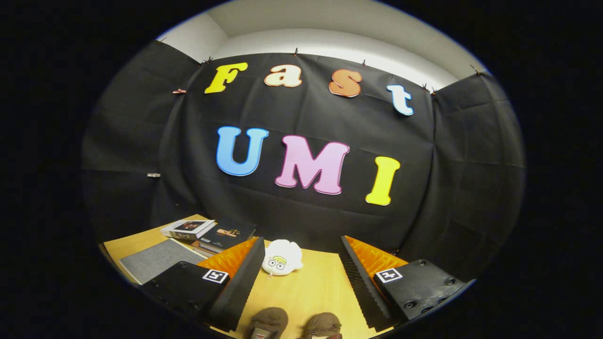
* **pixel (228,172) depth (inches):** 33.8
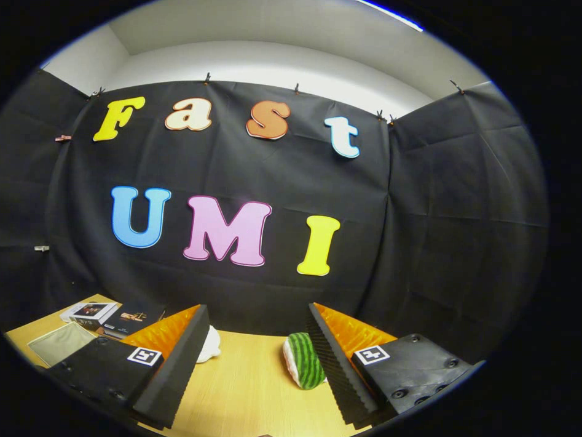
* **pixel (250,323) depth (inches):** 33.7
